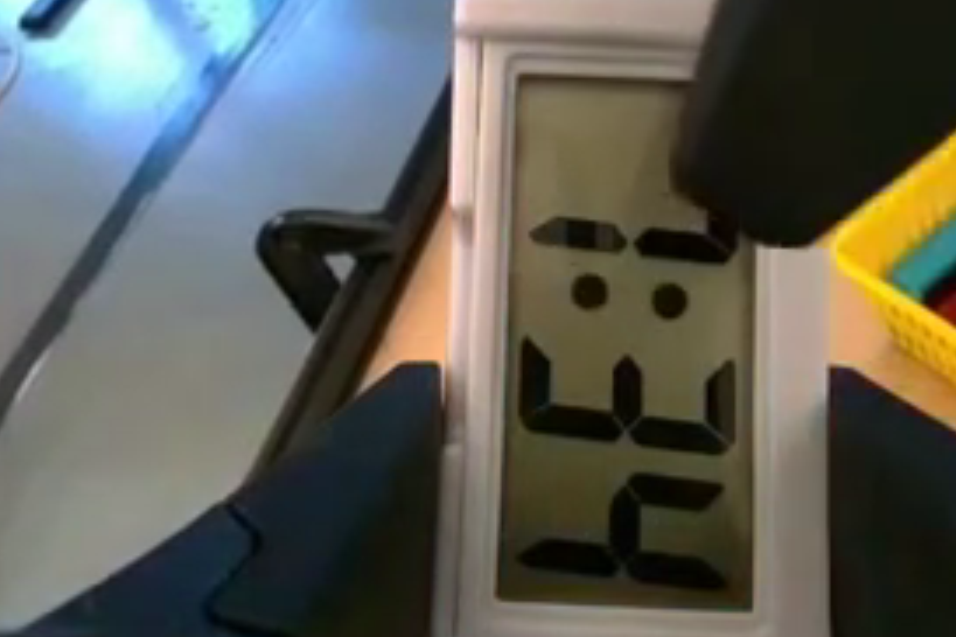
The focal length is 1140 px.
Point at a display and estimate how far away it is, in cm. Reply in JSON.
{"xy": [628, 484], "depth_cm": 9.6}
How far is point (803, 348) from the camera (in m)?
0.097
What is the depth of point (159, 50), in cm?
246.8
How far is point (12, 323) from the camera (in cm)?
199.5
